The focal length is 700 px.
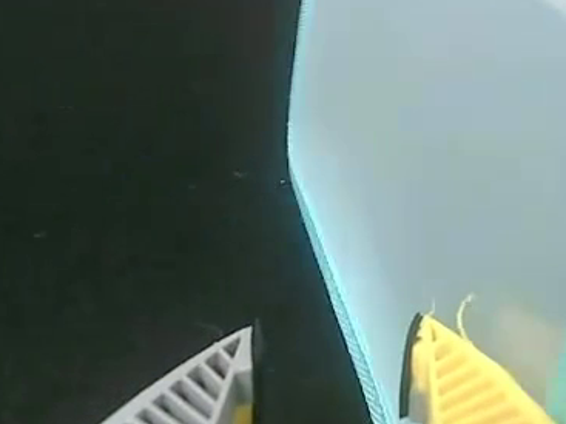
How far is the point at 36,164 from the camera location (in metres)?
0.291

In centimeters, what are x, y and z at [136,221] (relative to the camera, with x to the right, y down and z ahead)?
(-5.6, 0.4, 27.3)

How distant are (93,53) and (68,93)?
32mm

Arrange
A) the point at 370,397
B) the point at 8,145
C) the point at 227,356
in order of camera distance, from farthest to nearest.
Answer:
1. the point at 8,145
2. the point at 370,397
3. the point at 227,356

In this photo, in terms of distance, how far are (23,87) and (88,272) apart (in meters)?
0.114

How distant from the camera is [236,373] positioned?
0.118 m

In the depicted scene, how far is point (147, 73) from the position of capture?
335mm

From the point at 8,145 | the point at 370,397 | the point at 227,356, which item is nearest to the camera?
the point at 227,356

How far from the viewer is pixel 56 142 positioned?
30.1 centimetres

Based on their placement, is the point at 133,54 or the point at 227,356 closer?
the point at 227,356

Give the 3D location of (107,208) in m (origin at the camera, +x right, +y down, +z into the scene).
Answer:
(-0.067, -0.001, 0.276)

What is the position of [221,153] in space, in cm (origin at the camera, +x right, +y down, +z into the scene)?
(-2.6, -2.5, 30.0)

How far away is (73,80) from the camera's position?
0.329 metres

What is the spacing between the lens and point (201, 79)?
33.4 cm

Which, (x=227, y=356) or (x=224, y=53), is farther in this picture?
(x=224, y=53)

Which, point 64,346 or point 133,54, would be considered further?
point 133,54

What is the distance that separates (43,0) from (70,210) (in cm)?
15.2

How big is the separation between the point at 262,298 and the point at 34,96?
0.148 meters

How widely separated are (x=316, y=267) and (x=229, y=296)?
0.114 ft

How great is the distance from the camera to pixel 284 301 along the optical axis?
25.0 cm

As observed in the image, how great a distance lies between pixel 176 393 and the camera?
115 millimetres

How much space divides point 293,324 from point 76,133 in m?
0.131

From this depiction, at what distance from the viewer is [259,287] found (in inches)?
10.01
